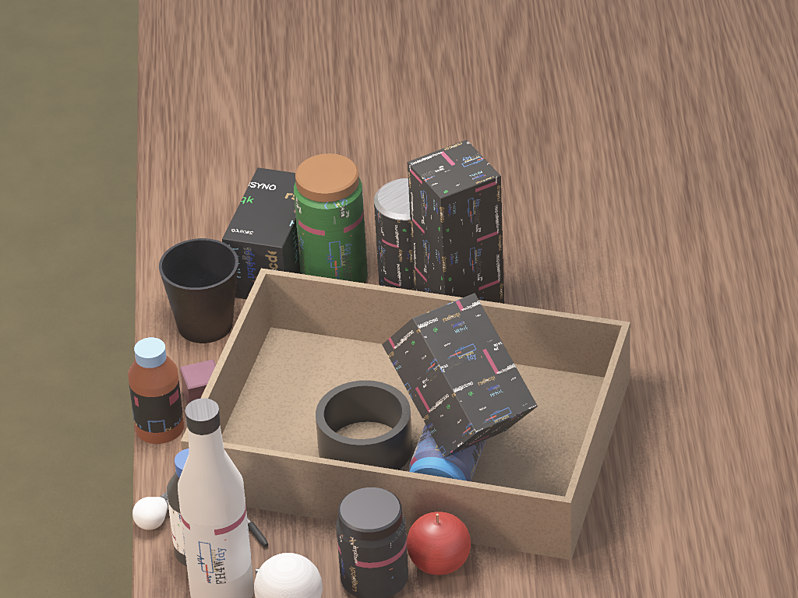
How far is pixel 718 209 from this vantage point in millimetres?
3415

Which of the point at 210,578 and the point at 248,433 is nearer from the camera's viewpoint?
the point at 210,578

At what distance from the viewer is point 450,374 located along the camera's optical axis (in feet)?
9.901

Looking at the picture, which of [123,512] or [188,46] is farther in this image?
[123,512]

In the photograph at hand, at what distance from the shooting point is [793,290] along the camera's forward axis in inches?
130.35

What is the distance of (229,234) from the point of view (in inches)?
129.67

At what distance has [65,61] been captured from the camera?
4.972 metres

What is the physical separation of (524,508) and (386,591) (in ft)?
0.494

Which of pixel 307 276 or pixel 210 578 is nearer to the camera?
pixel 210 578

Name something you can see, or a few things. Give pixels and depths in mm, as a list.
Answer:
- bottle [155,393]: 3134 mm
- cup [201,287]: 3227 mm

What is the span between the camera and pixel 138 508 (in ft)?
10.073

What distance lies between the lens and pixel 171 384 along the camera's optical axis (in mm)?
3138

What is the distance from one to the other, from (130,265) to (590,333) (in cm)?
152.2

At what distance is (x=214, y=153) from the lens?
138.75 inches

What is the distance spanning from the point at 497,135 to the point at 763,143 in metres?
0.289

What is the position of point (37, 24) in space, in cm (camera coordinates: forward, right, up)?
(504.8, -56.6, 43.0)

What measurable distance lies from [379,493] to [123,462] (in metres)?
1.355

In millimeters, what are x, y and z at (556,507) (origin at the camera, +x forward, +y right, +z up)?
(2992, 146, -193)
